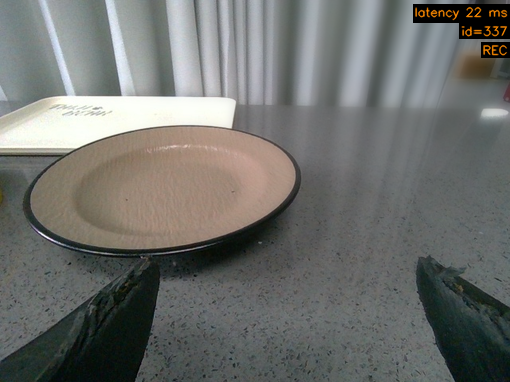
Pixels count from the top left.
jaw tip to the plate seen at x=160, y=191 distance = 23 centimetres
